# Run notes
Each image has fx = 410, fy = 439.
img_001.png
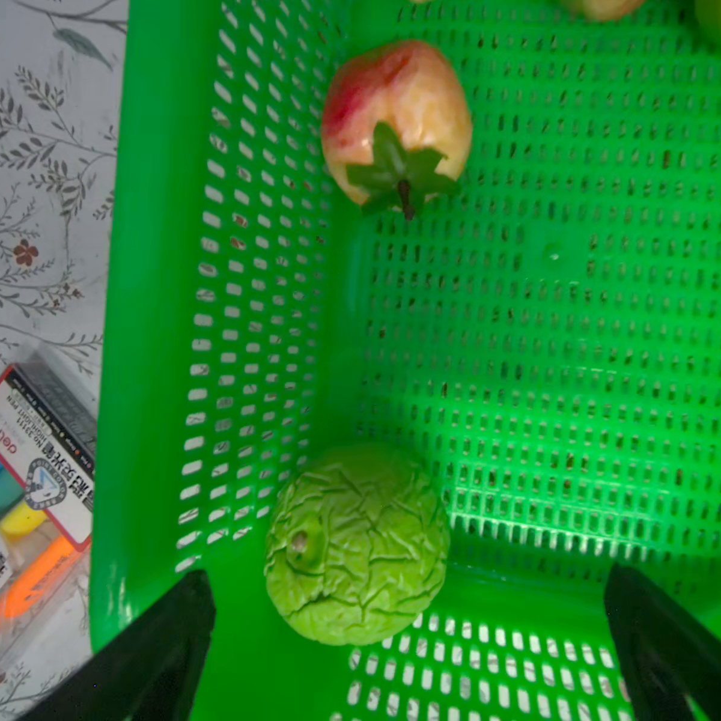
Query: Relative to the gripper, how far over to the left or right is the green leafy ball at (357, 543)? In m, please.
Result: Left 0.017 m
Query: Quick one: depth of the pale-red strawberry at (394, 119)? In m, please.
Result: 0.145 m
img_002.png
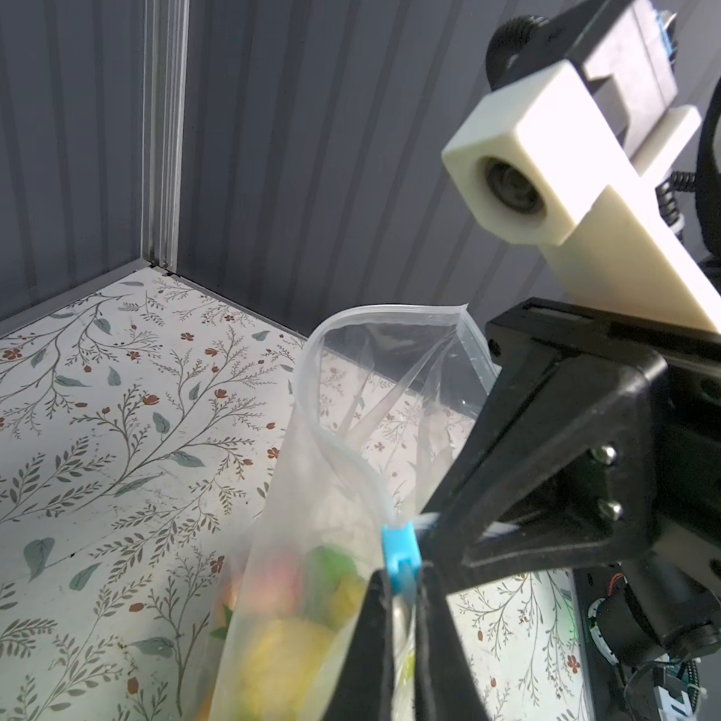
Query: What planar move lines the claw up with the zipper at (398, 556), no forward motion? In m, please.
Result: Right 0.000 m, then up 0.009 m
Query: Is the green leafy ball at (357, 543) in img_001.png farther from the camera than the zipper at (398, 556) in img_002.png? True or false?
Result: True
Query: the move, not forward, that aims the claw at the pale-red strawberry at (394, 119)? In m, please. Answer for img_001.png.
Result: Left 0.003 m, then up 0.095 m
